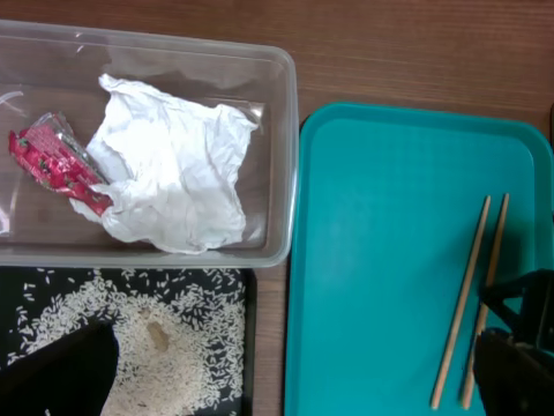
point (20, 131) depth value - 15.3 inches.
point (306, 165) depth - 16.0 inches.
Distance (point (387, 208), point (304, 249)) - 4.1 inches.
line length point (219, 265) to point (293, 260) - 4.1 inches.
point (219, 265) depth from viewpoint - 12.3 inches.
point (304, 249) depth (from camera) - 15.7 inches.
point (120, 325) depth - 14.7 inches.
